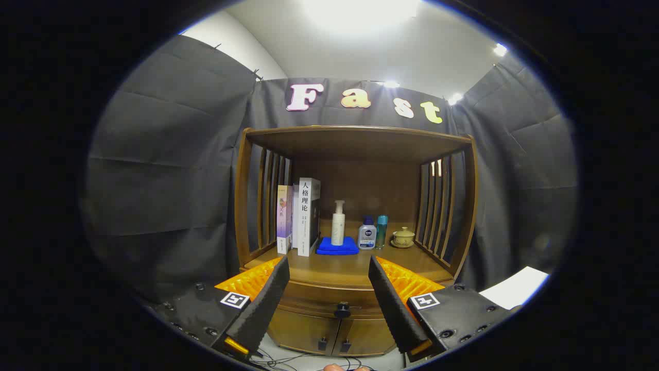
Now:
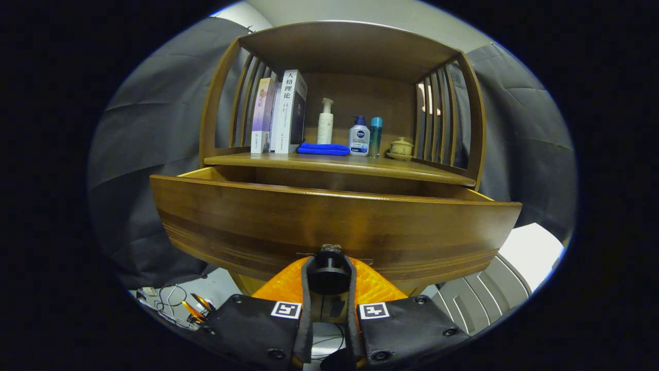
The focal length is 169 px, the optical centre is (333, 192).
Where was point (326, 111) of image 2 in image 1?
[338, 212]
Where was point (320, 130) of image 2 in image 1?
[334, 229]
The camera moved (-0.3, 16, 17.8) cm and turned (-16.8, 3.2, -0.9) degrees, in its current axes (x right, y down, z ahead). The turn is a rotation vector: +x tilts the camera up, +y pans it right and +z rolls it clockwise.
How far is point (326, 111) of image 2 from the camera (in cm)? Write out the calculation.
Same point in image 1: (338, 212)
Lens distortion: too large to triangulate
Depth ≈ 40.0 cm
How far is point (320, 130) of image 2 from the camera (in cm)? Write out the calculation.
Same point in image 1: (334, 229)
Lens distortion: too large to triangulate
Depth ≈ 41.4 cm
